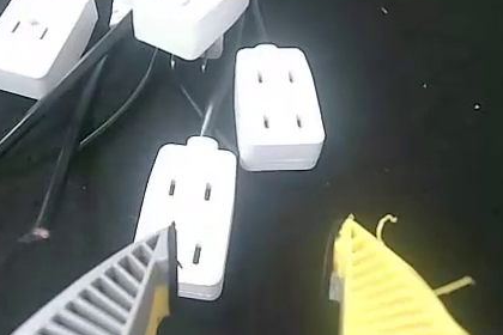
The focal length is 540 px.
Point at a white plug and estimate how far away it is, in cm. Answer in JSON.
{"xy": [278, 116], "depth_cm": 19.6}
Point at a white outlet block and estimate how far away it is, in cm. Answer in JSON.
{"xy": [192, 2], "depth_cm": 20.9}
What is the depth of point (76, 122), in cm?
21.5
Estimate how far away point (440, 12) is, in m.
0.259
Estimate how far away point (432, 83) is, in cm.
23.7
